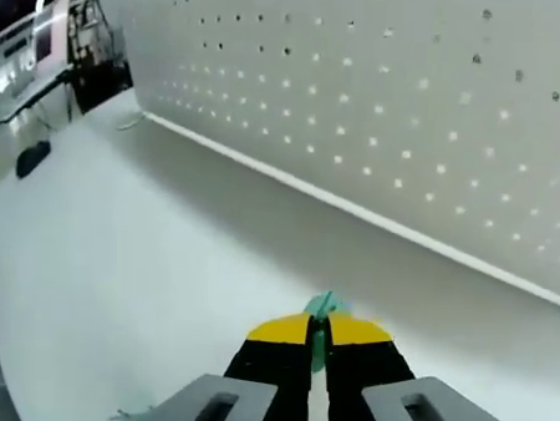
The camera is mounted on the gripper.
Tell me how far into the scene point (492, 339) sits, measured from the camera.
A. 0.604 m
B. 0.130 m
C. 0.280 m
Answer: B.
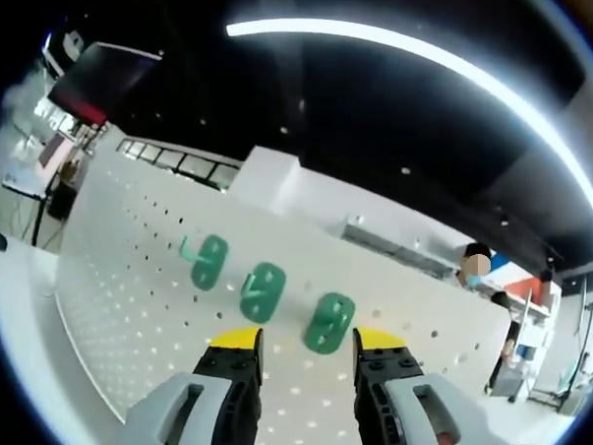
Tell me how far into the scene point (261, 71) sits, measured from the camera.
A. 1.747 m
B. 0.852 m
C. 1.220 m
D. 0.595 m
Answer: A.
